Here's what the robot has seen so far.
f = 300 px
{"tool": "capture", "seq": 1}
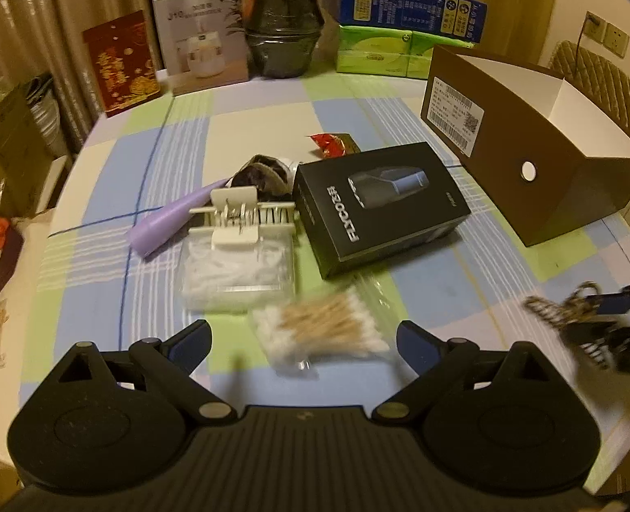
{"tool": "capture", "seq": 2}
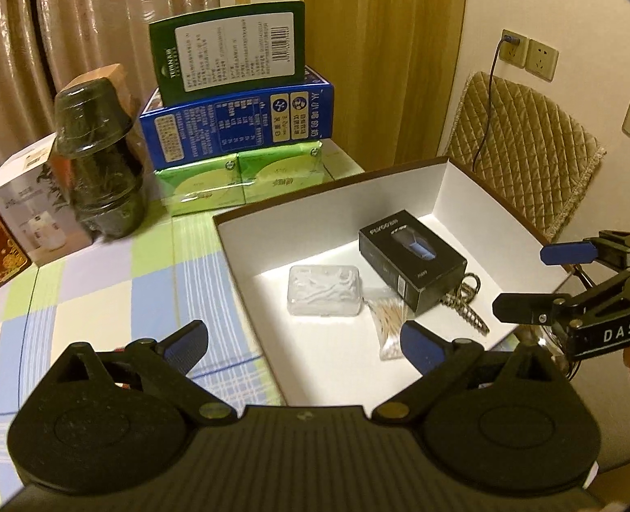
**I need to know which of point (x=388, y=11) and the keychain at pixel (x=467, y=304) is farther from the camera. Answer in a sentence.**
Point (x=388, y=11) sits farther back.

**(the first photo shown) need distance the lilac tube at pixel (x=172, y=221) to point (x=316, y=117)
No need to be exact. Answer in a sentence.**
It comes to 9 in.

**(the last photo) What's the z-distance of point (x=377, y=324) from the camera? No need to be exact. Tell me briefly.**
13 in, roughly.

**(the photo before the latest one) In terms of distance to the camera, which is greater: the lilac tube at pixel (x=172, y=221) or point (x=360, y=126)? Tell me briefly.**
Farther: point (x=360, y=126)

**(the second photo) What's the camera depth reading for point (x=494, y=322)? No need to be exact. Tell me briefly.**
Estimated at 14 in.

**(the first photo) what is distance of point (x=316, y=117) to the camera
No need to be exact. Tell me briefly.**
Roughly 15 in from the viewpoint.

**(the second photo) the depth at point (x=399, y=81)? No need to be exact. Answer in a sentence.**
Point (x=399, y=81) sits about 26 in away.

